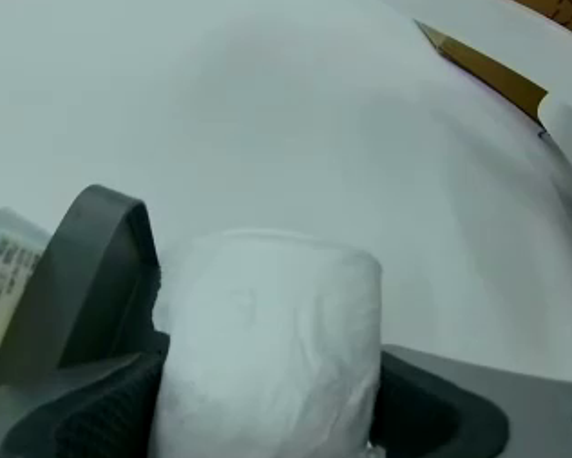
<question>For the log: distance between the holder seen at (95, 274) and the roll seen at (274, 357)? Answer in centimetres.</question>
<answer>The distance is about 6.4 centimetres.</answer>
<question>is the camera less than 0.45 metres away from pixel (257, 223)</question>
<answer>Yes.</answer>
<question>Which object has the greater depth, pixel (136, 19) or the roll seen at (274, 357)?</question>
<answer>I'd go with pixel (136, 19).</answer>
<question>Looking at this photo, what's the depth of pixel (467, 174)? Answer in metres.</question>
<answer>I'd say 0.347 metres.</answer>
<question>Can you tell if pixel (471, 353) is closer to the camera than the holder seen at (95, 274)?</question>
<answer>No.</answer>
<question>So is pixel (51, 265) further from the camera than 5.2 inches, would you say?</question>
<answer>No.</answer>
